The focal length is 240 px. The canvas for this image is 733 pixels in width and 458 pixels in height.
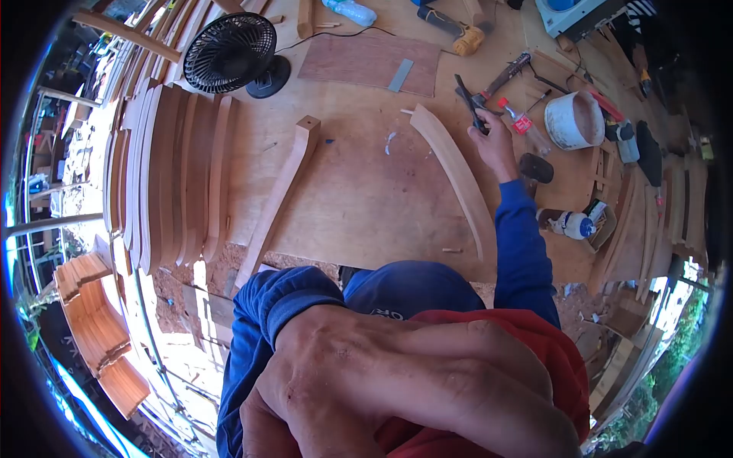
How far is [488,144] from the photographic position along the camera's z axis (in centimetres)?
35.5

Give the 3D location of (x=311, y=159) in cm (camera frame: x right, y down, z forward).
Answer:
(-13.2, -15.4, 58.0)

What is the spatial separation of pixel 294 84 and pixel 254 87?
0.417 feet

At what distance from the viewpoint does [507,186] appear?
13.61 inches

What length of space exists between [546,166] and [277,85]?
0.756 m

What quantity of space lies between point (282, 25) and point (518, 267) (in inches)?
36.13

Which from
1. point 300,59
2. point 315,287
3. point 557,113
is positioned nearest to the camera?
point 315,287

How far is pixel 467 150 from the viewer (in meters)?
0.509

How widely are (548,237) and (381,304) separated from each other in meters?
0.526

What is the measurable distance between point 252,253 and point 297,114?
39.0 centimetres

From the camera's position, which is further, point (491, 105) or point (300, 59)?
point (300, 59)

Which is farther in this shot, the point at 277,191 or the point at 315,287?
the point at 277,191

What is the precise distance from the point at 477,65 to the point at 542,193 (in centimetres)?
40.0

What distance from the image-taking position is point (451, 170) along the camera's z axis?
1.635 feet

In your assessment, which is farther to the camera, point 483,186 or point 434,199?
point 434,199

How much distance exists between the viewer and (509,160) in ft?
1.102

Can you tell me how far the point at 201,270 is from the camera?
149.2cm

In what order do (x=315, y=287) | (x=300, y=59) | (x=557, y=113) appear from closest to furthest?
(x=315, y=287), (x=557, y=113), (x=300, y=59)

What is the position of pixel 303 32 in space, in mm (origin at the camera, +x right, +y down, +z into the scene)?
(-175, -550, 509)

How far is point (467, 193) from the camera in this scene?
1.623ft

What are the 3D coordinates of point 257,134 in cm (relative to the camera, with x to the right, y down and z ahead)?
(-30.1, -24.3, 58.6)

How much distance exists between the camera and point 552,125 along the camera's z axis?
1.403ft

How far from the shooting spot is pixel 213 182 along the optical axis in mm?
577
